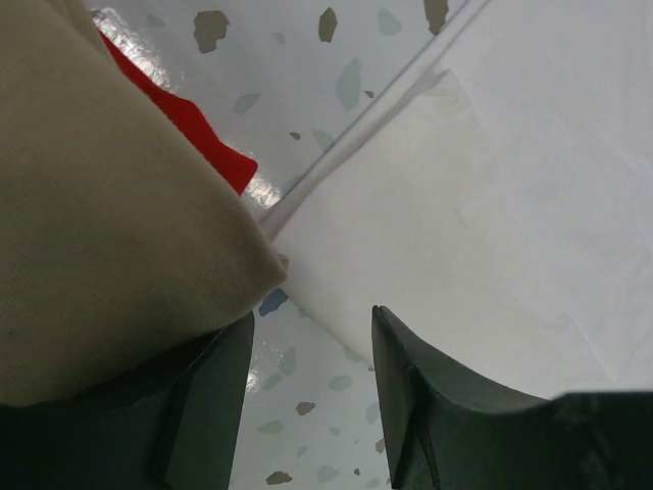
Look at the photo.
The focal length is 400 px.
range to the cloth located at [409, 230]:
22 cm
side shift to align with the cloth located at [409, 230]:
right 5 cm
